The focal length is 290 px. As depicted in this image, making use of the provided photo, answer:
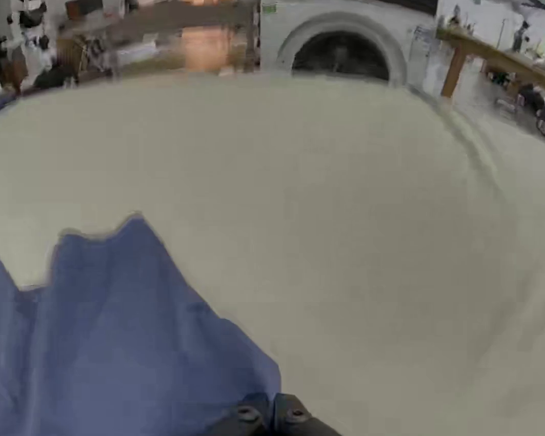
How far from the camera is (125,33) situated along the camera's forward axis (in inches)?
42.50

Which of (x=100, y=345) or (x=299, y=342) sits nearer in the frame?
(x=100, y=345)

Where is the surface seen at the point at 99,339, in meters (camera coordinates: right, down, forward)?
(-0.097, 0.064, 0.134)

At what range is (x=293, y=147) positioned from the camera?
1.114 feet

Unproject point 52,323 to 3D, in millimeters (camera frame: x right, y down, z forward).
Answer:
(-135, 58, 136)

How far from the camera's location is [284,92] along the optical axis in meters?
0.498

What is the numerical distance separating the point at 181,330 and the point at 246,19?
1.293m

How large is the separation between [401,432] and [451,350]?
69mm

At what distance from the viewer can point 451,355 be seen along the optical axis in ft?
0.514

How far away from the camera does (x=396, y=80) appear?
937mm

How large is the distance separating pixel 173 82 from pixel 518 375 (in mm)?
714

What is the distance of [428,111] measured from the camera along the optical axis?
478 mm

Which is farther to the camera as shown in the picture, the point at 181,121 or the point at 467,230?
the point at 181,121

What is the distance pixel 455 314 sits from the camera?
0.590 feet

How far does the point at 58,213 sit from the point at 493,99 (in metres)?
4.680

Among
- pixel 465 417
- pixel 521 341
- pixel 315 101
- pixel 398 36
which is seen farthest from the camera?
pixel 398 36

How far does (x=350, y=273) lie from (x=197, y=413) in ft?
0.464

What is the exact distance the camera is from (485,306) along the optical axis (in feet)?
0.601

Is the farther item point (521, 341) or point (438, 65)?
point (438, 65)

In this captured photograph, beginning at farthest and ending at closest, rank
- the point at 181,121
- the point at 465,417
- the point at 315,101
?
the point at 315,101, the point at 181,121, the point at 465,417

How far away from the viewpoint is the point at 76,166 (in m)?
0.325

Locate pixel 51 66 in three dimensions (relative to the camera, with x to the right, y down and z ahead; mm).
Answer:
(-2515, -1901, 2509)

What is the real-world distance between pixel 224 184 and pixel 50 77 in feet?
12.035
